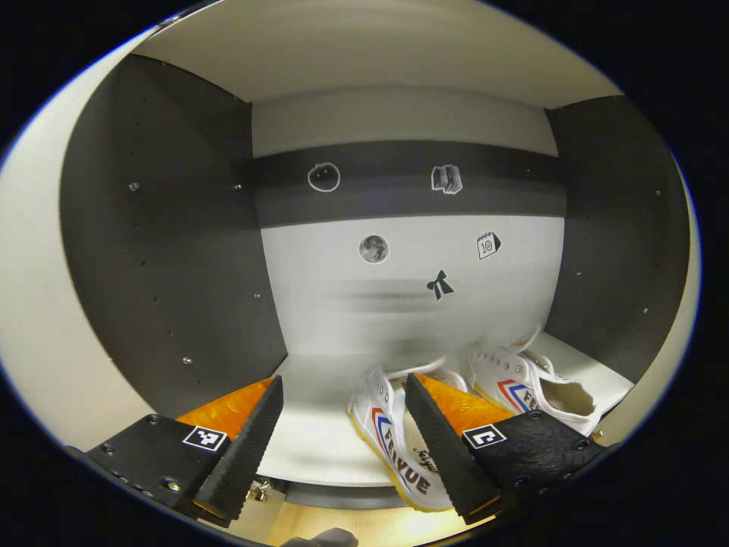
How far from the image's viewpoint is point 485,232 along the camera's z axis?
11.87 inches

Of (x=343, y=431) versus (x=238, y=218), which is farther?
(x=238, y=218)

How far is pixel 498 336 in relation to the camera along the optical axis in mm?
358

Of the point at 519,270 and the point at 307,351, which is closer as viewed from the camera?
the point at 519,270

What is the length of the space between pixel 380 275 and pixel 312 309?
0.11 m

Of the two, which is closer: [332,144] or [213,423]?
[213,423]

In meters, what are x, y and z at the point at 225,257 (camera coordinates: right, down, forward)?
(-0.146, -0.020, 0.227)

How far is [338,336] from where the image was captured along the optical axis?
1.179ft

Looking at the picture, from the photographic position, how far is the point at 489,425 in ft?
0.23

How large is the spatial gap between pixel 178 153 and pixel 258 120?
0.17 meters

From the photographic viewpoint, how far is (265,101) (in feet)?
0.79

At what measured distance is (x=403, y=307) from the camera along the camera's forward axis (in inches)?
13.37

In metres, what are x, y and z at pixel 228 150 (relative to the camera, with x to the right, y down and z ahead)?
(-0.154, -0.164, 0.216)

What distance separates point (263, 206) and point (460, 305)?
0.32m

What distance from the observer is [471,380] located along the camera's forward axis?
256 millimetres

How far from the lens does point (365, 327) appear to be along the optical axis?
352 millimetres

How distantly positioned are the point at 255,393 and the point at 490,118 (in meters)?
0.43

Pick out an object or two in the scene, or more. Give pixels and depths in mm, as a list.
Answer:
- back panel (397, 304): 339 mm
